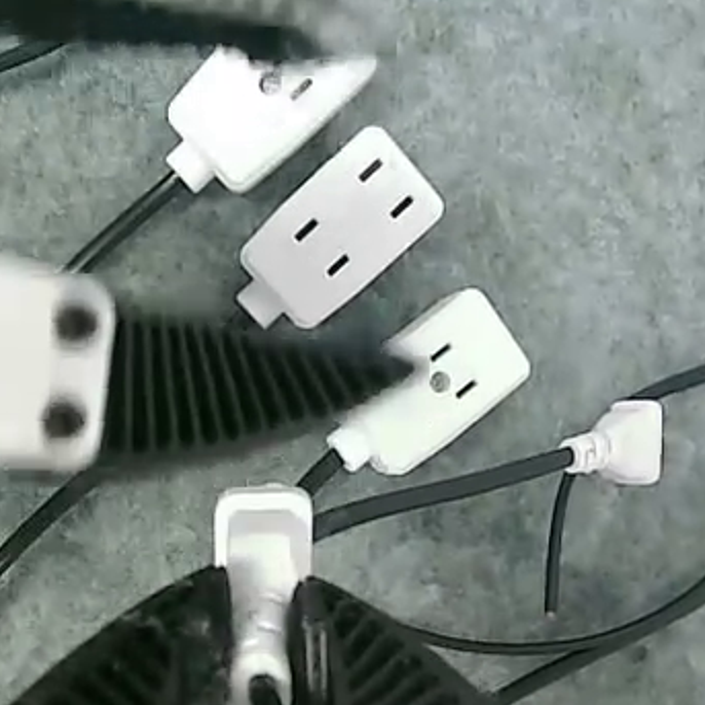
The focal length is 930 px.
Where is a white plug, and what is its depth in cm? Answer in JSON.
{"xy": [366, 206], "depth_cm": 23.4}
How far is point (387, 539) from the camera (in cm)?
26.0
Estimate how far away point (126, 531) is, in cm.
24.7
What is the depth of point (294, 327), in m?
0.249
